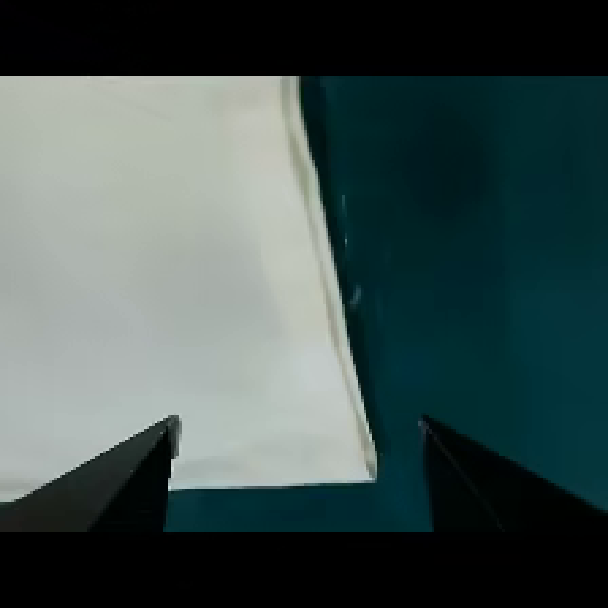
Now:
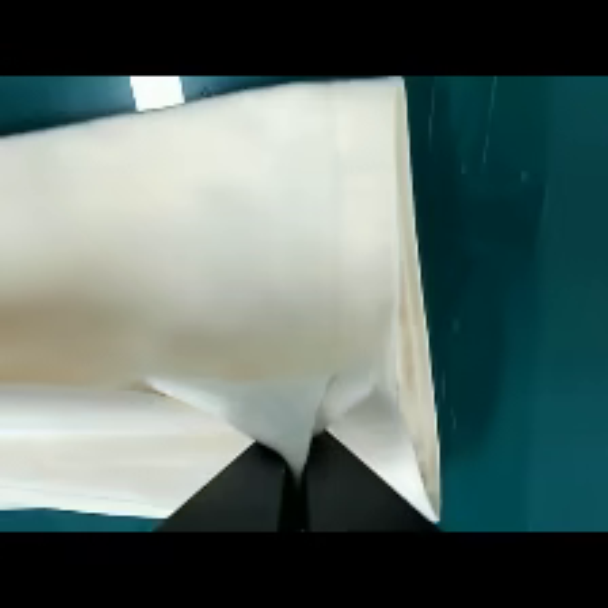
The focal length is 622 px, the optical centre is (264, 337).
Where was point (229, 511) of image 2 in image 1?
on the gripper
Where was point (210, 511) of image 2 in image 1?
on the gripper
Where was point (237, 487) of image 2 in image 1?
on the gripper
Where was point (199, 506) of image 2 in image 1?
on the gripper
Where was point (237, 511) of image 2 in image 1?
on the gripper
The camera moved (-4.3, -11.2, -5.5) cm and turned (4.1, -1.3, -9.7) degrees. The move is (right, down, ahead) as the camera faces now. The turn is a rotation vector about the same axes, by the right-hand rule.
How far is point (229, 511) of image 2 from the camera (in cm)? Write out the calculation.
Match in image 1: it moves with the camera, so can't triangulate
Estimated depth ≈ 11.1 cm
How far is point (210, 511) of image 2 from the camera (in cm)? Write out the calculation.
Match in image 1: it moves with the camera, so can't triangulate
Estimated depth ≈ 11.1 cm
